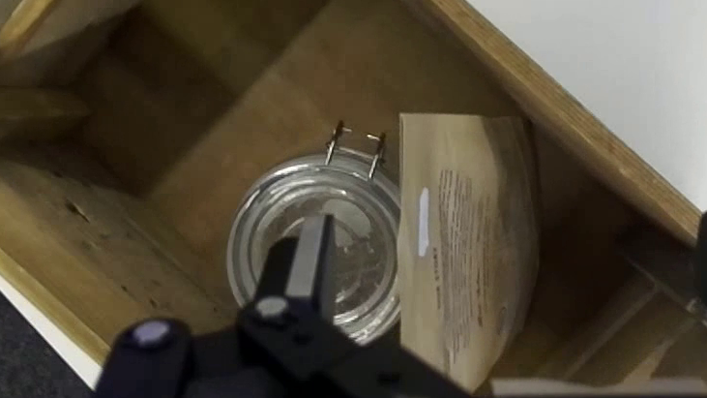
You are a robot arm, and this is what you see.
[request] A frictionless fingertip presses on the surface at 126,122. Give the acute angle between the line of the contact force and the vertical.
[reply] Roughly 1°
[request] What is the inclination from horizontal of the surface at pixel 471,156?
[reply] Roughly 60°
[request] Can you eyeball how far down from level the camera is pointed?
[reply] Roughly 79°
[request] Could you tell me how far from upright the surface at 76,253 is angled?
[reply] Roughly 1°
